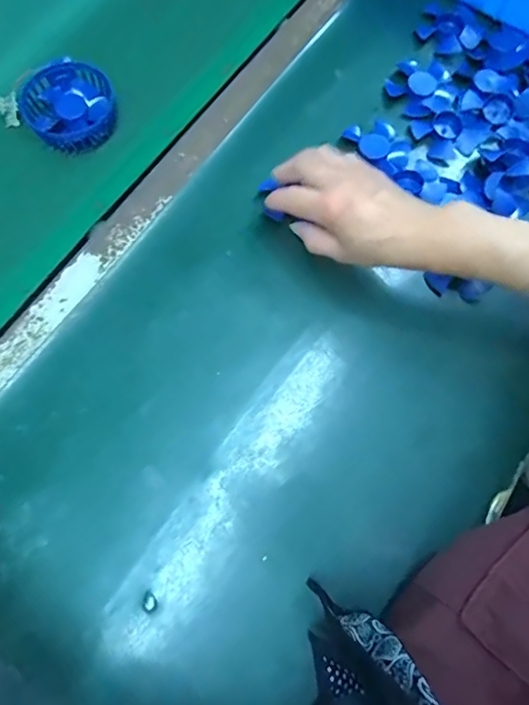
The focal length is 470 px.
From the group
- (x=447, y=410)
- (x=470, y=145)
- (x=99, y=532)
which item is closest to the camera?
(x=99, y=532)

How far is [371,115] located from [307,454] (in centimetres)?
35.6

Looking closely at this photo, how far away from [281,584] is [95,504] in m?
0.159

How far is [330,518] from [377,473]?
0.054m

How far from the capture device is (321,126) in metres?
0.483

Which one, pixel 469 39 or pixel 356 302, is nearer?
pixel 356 302

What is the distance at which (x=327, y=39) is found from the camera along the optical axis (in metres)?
0.527

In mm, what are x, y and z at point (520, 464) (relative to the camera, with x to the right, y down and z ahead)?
(218, 95, 402)

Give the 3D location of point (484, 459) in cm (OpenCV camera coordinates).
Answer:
(18.4, 9.0, 39.7)

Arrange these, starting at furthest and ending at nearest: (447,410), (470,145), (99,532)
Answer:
(470,145) > (447,410) > (99,532)

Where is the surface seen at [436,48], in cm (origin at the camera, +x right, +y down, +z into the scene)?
(19.1, -33.6, 52.5)

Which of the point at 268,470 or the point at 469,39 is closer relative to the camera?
the point at 268,470

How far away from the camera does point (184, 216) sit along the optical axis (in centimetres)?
44.4

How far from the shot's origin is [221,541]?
1.234ft

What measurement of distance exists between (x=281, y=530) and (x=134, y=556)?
117 millimetres

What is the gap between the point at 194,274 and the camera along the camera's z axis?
1.434 ft

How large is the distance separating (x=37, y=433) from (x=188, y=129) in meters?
0.334

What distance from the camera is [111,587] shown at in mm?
360

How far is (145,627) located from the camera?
13.87 inches

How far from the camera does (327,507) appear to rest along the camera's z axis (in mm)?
391

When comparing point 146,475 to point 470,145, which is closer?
point 146,475

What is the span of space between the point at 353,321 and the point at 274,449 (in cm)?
13.6

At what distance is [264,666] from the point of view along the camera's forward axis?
342 millimetres
